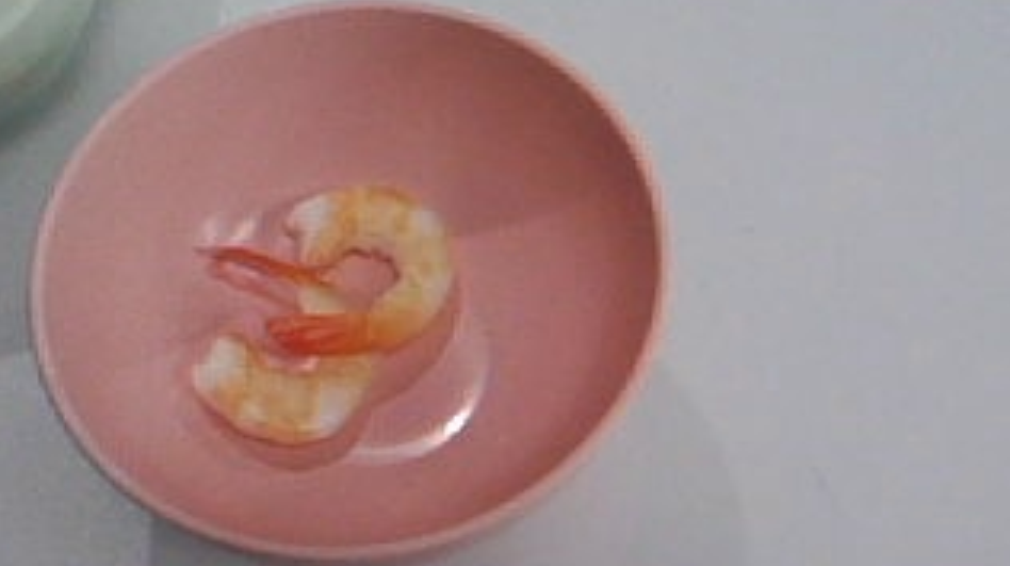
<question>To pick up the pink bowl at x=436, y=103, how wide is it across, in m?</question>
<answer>0.13</answer>
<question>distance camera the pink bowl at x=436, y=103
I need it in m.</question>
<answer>0.37</answer>
